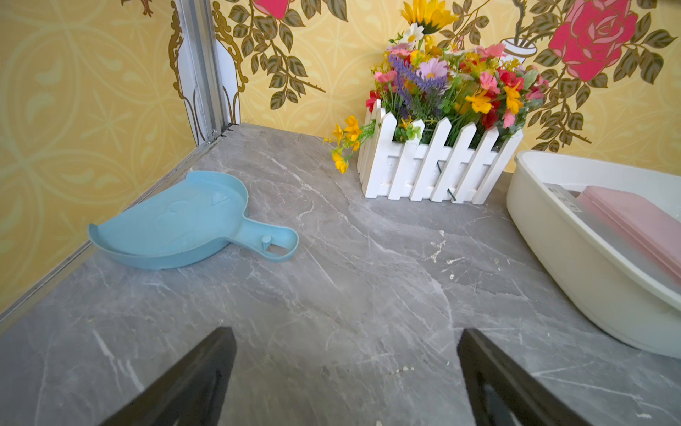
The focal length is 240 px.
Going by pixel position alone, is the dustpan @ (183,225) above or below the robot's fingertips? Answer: Above.
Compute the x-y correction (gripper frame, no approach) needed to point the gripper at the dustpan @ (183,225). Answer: Left by 17.7 cm, then down by 4.9 cm.
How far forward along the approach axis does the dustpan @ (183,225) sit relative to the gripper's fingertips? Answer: 16.6 cm.
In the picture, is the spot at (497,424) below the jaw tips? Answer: Yes.
